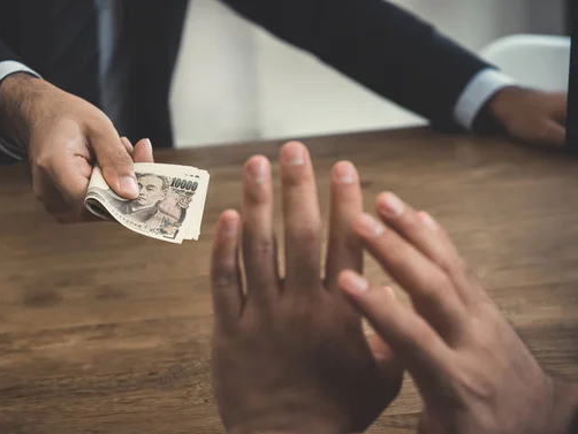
Prompt: Tell me the distance from the viewpoint to the 10000 yen note at x=154, y=202. In millimetres, please. Leave out the unit.
Response: 910

